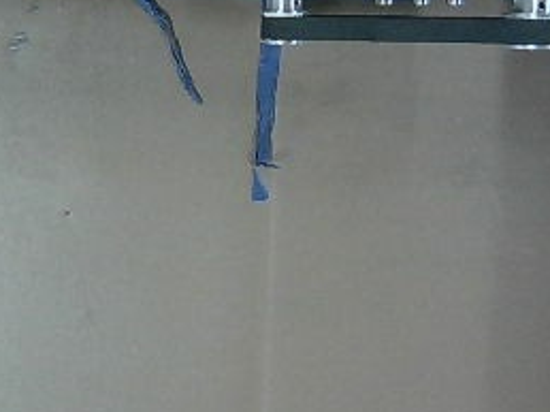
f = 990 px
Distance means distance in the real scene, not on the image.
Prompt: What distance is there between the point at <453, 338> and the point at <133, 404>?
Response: 15.9 centimeters

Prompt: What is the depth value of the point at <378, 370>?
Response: 50.0 centimeters

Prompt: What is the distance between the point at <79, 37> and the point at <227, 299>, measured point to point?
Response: 14.4 centimeters

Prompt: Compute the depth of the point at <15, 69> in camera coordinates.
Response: 45.2 centimeters

